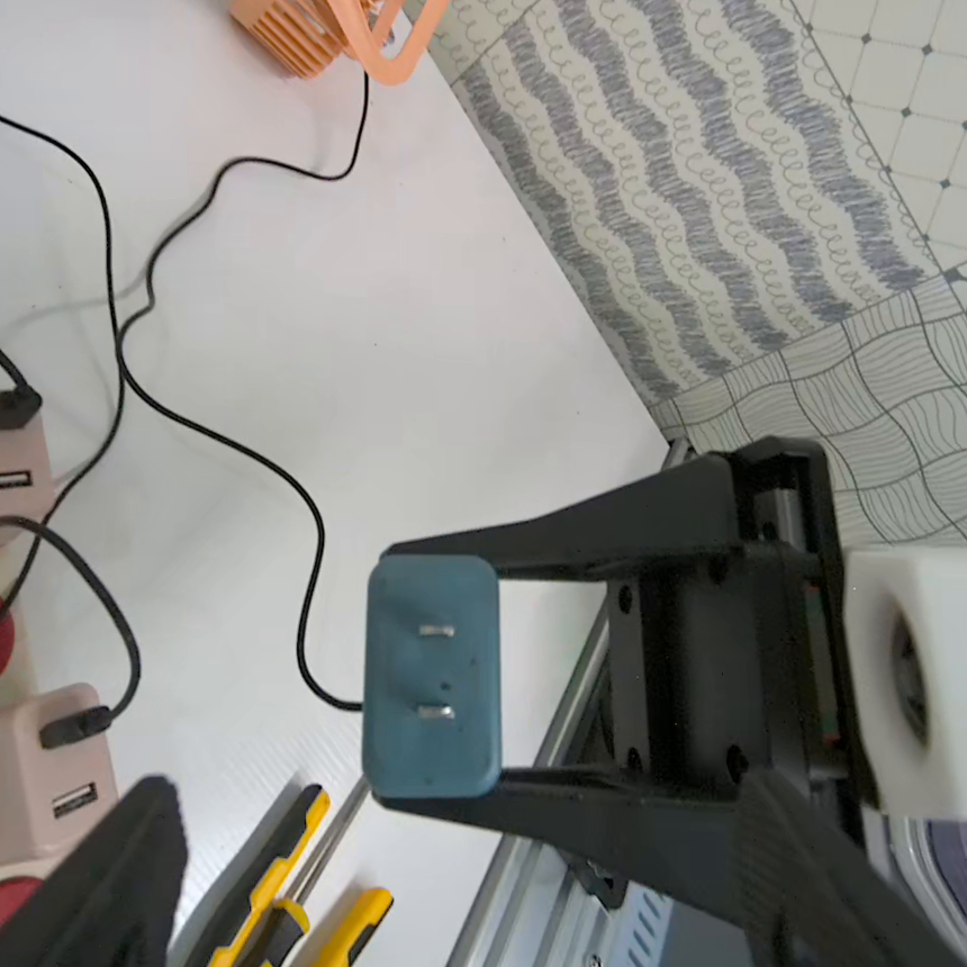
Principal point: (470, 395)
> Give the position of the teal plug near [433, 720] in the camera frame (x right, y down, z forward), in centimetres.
[-0.6, 6.1, 14.8]
